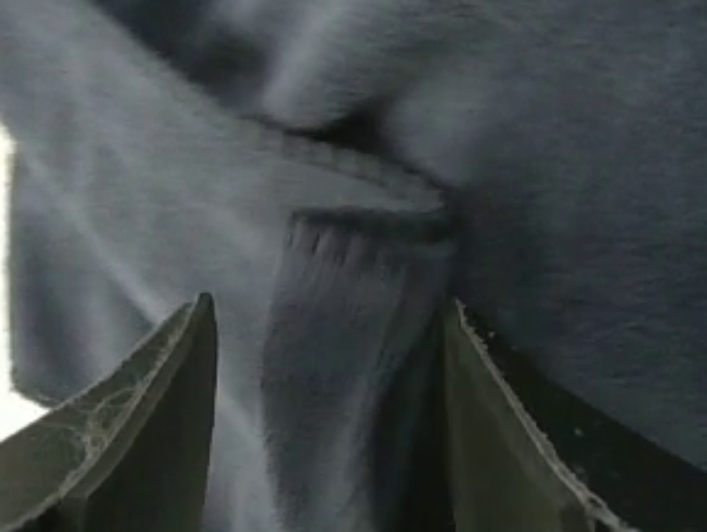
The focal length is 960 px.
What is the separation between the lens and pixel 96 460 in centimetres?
8.9

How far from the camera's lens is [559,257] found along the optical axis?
0.501ft

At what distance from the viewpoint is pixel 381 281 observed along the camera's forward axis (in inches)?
6.17

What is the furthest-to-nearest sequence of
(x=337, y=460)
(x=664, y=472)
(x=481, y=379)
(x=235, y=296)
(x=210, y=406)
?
(x=235, y=296) > (x=337, y=460) > (x=210, y=406) > (x=481, y=379) > (x=664, y=472)

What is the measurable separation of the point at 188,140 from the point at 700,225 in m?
0.098

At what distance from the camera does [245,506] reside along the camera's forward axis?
22.4 cm

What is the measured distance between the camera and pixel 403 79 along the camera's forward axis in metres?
0.165

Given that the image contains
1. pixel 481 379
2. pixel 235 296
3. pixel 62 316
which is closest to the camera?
pixel 481 379

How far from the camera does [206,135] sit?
0.183 m

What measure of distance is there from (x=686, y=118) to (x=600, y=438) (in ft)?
0.195

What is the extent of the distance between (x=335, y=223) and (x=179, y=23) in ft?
0.251

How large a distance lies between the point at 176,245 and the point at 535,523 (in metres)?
0.127

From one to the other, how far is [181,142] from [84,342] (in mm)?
83

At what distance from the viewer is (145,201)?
19.7cm

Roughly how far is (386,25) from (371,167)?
0.026m

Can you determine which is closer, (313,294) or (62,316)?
(313,294)

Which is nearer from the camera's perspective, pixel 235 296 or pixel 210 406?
pixel 210 406

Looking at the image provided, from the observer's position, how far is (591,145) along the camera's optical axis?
14.6 cm

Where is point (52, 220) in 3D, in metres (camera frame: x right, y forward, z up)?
(-0.077, 0.242, 0.012)

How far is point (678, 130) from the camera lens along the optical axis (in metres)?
0.136

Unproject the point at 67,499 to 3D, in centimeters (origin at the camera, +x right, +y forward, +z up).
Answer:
(-2.3, 7.9, -1.9)

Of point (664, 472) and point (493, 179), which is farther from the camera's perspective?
point (493, 179)

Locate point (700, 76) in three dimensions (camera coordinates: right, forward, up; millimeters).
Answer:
(49, 133, 27)
